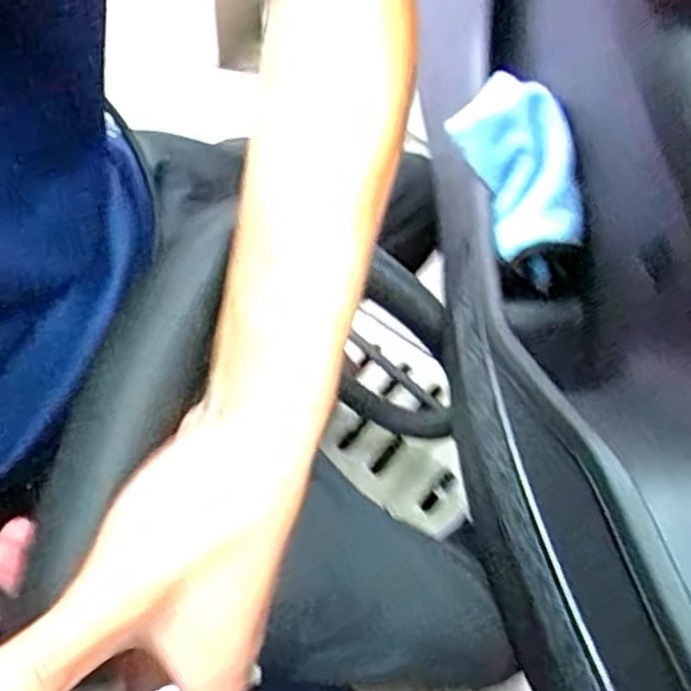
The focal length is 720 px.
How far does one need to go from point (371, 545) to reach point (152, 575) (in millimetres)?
383

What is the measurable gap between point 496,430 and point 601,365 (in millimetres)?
118

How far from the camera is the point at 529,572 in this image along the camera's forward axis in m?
0.448

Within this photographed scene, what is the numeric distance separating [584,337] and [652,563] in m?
0.243

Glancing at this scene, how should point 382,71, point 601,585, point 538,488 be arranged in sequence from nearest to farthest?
point 382,71, point 601,585, point 538,488

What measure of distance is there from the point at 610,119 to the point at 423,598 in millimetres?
374

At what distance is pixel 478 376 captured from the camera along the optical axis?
0.504 m

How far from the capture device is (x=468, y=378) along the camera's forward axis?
0.528m

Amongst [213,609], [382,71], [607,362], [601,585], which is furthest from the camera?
[607,362]

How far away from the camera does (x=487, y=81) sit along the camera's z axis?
580 mm

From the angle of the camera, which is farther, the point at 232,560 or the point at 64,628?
the point at 232,560

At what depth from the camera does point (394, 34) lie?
0.315 meters

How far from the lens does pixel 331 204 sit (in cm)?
29.4

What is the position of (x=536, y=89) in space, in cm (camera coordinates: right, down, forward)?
(14.8, -19.8, 55.3)

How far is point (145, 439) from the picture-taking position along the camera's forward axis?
25.1 centimetres

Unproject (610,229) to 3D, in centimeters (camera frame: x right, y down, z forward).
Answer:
(18.5, -8.1, 49.9)

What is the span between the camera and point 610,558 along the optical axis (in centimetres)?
36.1

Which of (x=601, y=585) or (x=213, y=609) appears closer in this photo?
(x=213, y=609)

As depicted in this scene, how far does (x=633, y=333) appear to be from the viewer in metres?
0.485

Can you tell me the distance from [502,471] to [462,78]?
1.096ft

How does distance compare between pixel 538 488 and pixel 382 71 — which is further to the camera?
pixel 538 488

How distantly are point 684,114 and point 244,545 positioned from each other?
33.1cm

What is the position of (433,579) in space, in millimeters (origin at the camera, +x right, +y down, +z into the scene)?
(67, 178, 543)
